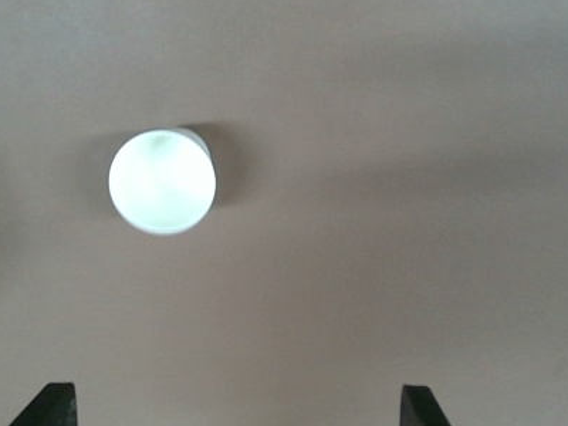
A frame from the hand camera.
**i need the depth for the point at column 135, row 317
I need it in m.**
0.523 metres

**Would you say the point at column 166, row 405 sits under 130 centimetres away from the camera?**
Yes

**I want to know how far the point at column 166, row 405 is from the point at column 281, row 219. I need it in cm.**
22.7 centimetres

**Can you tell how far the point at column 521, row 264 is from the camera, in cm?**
52.6 centimetres

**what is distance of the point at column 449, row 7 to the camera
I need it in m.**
0.452 metres

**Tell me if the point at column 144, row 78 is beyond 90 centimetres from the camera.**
No

